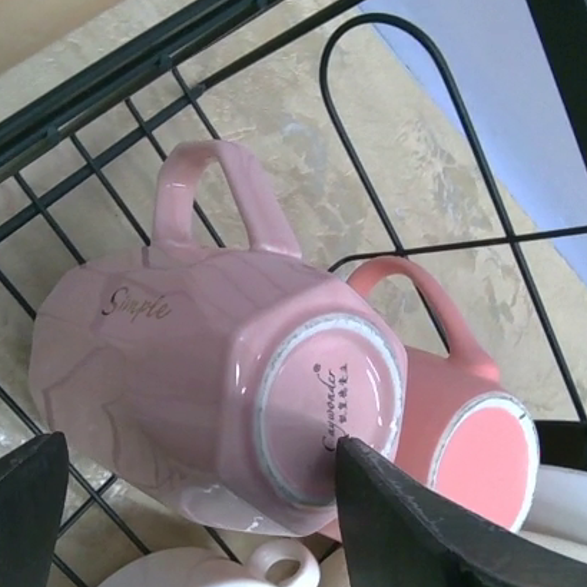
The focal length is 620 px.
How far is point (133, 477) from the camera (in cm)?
16.1
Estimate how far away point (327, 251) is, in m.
0.322
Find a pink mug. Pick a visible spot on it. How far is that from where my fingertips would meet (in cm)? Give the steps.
Where the fingertips would meet: at (199, 447), depth: about 14.8 cm
Pink mug: at (219, 360), depth: about 13.7 cm
Ahead = object depth - fingertip depth = 13.7 - 14.8 = -1.1 cm
Right of the fingertips: about 0.5 cm
Down from the fingertips: about -2.1 cm
Straight-line distance = sqrt(ahead^2 + right^2 + down^2) = sqrt((-1.1)^2 + 0.5^2 + (-2.1)^2) = 2.4 cm
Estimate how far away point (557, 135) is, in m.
0.369
